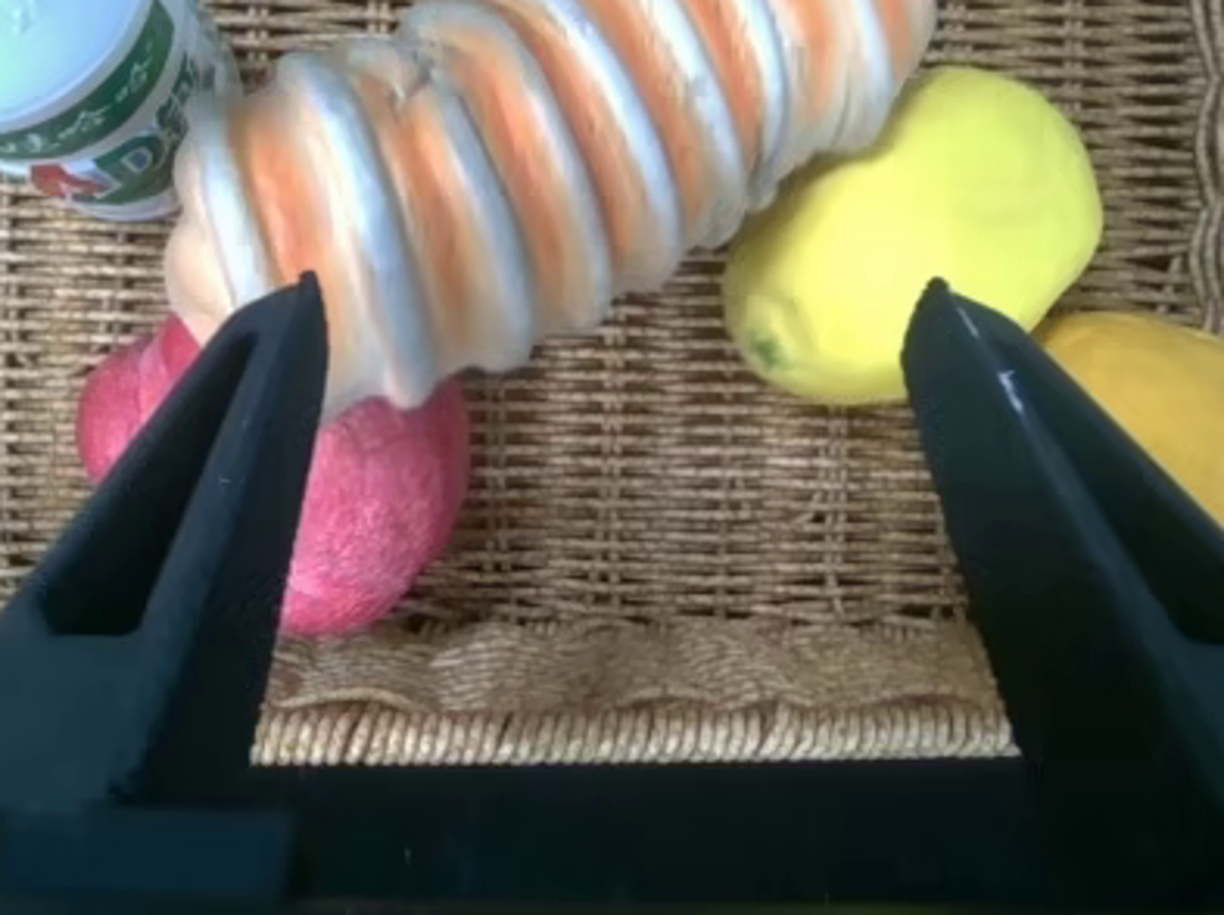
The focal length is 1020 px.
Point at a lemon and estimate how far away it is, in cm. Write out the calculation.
Pixel: (963, 203)
Opposite edges: (762, 374), (1070, 126)
Size in the image = sqrt((1070 - 762)**2 + (374 - 126)**2) = 395 px
Real size ~ 7.9 cm
Distance = focal length * real size / size in the image = 1020 * 7.9 / 395 = 20.4 cm
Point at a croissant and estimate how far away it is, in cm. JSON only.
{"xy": [487, 166], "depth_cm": 15.6}
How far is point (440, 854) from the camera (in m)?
0.24
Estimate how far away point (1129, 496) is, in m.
0.09
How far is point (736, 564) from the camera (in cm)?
24.7
